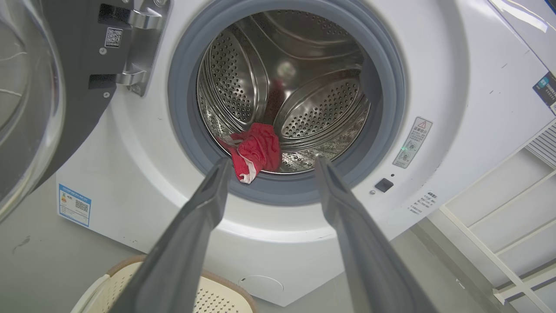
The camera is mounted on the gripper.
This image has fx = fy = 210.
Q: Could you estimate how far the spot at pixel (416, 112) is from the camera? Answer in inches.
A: Around 11.8 inches.
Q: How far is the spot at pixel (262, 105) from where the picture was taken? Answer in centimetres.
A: Around 73.0 centimetres.
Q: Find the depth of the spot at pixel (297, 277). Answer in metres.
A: Around 0.494 metres.
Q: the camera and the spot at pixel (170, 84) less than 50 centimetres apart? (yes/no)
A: Yes.
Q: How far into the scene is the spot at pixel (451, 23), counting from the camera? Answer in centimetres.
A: Around 23.3 centimetres.
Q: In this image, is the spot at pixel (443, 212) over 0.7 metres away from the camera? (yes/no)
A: Yes.
